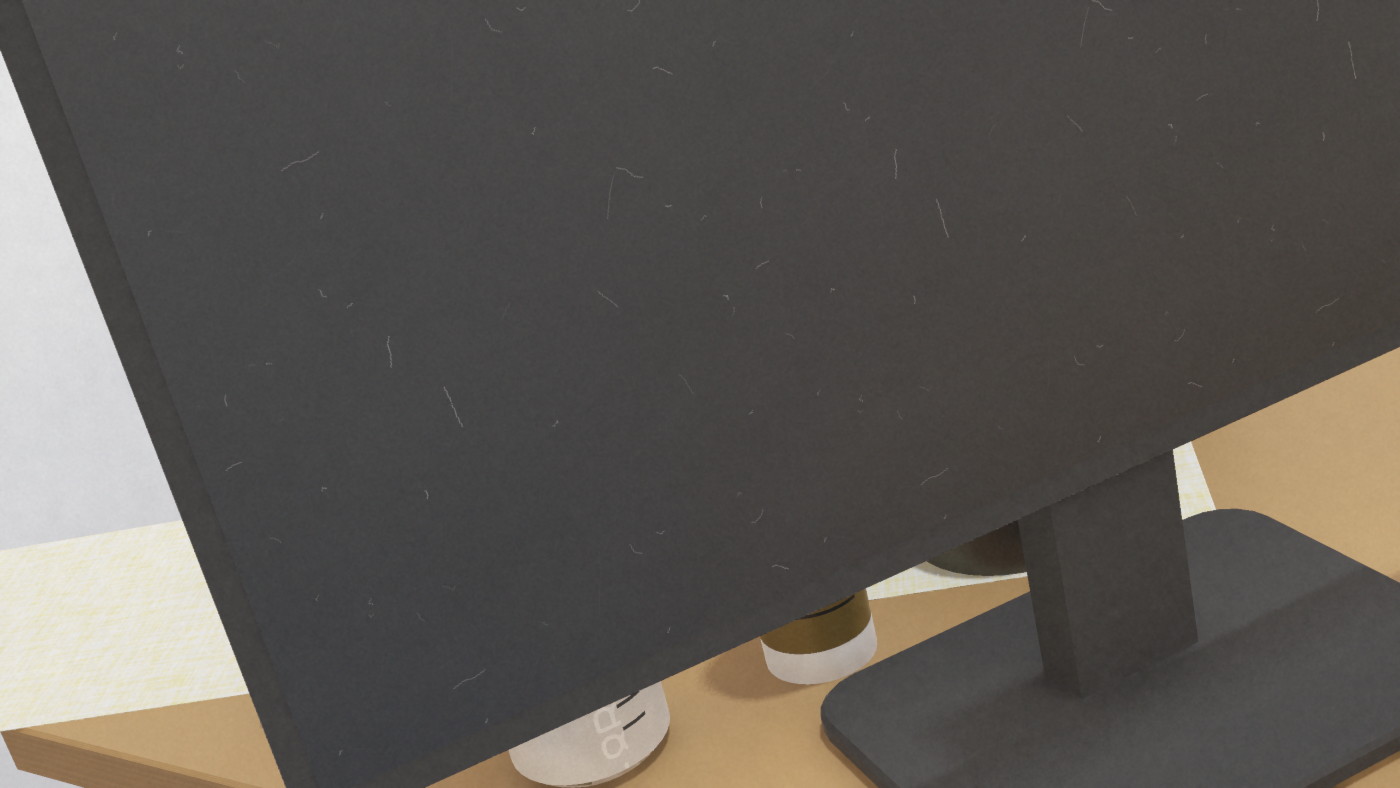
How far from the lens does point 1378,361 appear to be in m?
0.90

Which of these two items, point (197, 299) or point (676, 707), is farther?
point (676, 707)

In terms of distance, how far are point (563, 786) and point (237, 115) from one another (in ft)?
1.11

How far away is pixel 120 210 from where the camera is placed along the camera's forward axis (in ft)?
1.58

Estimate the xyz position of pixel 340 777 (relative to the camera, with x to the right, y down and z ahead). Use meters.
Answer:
(-0.110, 0.117, 0.556)

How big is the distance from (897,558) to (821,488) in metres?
0.04

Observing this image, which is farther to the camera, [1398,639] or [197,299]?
[1398,639]

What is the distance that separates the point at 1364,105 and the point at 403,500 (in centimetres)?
36.8

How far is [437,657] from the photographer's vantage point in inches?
21.96

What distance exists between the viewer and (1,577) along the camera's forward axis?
3.399 feet

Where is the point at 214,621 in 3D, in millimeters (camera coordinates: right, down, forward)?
(-248, 116, 928)

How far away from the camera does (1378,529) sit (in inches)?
30.16

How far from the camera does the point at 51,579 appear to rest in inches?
40.09

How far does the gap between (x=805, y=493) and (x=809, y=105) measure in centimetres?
12.8

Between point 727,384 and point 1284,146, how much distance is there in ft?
0.73

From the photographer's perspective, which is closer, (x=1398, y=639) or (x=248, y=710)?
(x=1398, y=639)

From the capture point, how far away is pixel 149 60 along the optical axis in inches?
18.60

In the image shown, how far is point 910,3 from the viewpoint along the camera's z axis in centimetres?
56.0

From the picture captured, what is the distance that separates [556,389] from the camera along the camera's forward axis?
1.799 feet

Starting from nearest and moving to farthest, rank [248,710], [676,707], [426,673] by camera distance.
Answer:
[426,673] → [676,707] → [248,710]

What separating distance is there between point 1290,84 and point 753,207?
8.21 inches

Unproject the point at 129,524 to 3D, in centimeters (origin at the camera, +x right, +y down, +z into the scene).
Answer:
(-39.8, 9.1, 126.7)

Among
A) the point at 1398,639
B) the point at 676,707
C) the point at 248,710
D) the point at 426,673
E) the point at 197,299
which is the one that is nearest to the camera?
the point at 197,299
